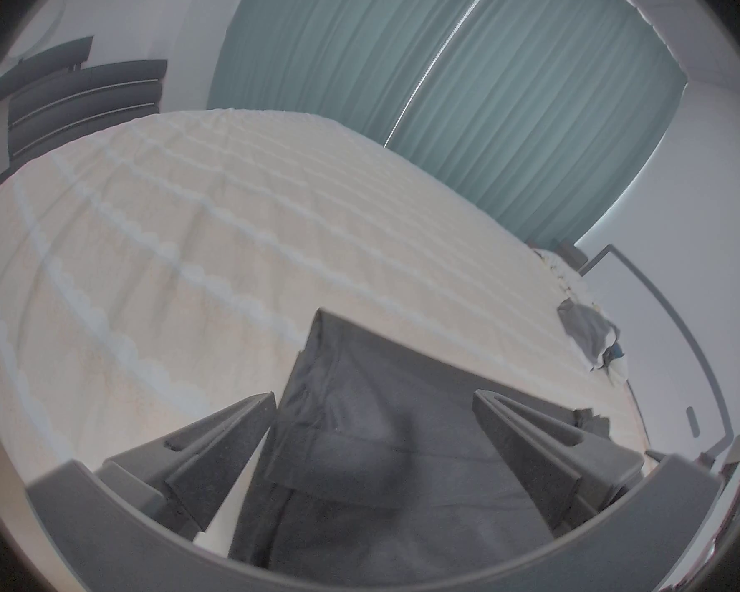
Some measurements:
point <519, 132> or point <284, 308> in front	point <284, 308>
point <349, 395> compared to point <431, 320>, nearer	point <349, 395>
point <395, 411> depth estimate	13.7cm
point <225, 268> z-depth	15.7cm
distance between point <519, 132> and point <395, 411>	173.6cm
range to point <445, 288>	29.9cm
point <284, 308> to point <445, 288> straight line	22.1cm
